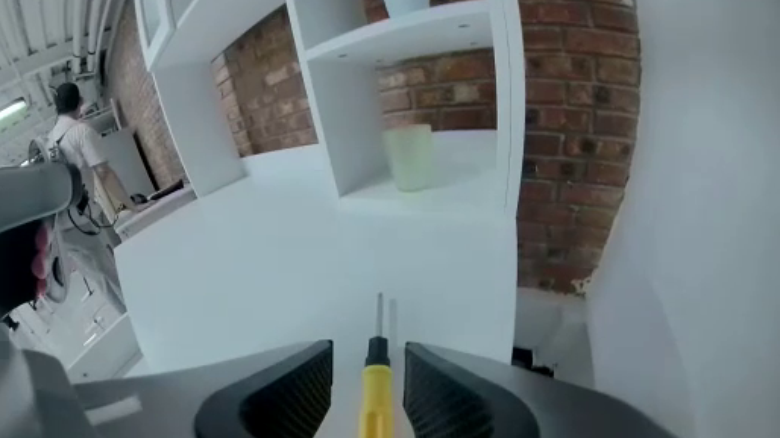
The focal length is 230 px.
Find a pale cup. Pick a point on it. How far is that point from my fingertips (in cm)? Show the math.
Where the fingertips would meet: at (356, 345), depth ≈ 10.7 cm
Pale cup: at (412, 156), depth ≈ 34.4 cm
Ahead = object depth - fingertip depth = 34.4 - 10.7 = 23.7 cm
Right of the fingertips ≈ 7.1 cm
Down from the fingertips ≈ -17.9 cm
Straight-line distance = √(ahead² + right² + down²) = √(23.7² + 7.1² + (-17.9)²) = 30.5 cm
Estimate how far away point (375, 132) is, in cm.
48.7
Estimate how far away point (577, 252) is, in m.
0.545
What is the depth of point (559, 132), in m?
0.426
